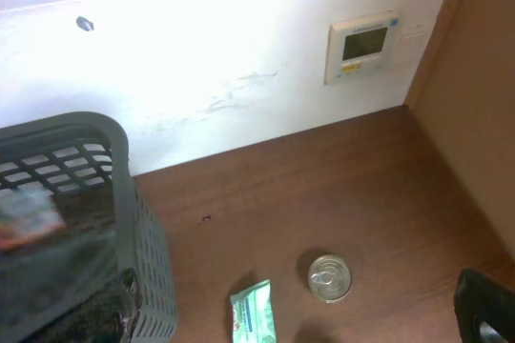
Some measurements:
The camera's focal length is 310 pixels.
**Question:** What forward advance puts the fingertips level with the pale green wipes pack? Use inches. Digits only.
**Answer:** 10.9

**Question:** Please tell me the depth of the basket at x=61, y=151 as seen from the camera. Use inches. Digits only.
**Answer:** 15.5

**Question:** Distance and direction, both horizontal and vertical, from the gripper's aim to the pale green wipes pack? Use inches. Digits only. Count left and up as positive.
**Answer:** [3.0, -13.1]

